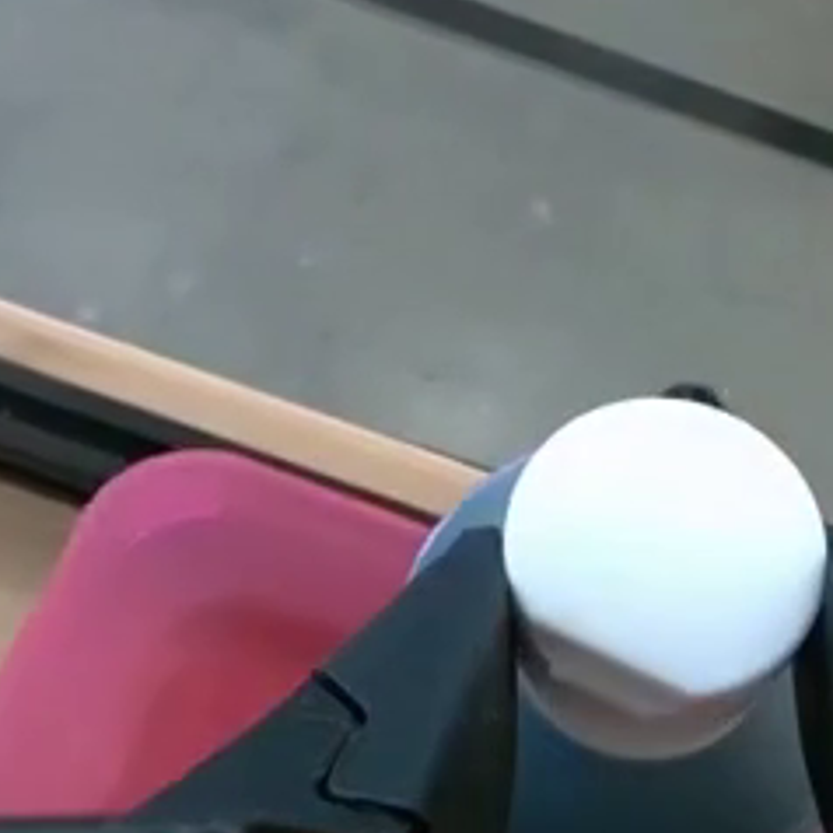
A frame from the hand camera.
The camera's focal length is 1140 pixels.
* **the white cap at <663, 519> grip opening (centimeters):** 2.6
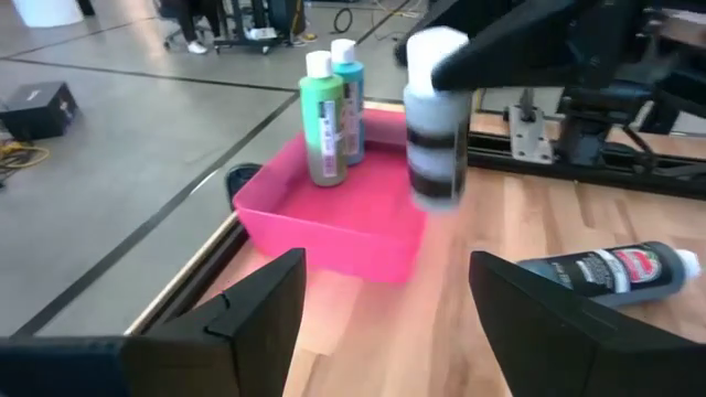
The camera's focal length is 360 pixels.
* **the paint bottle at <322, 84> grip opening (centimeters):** 4.4
